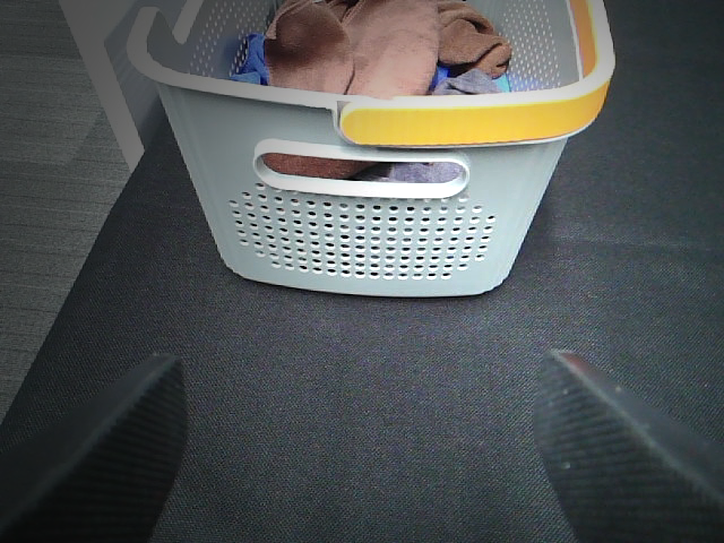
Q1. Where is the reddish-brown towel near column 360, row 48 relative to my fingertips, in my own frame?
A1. 6 mm right, 61 mm up, 425 mm forward

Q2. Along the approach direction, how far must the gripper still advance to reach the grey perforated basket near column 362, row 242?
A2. 245 mm

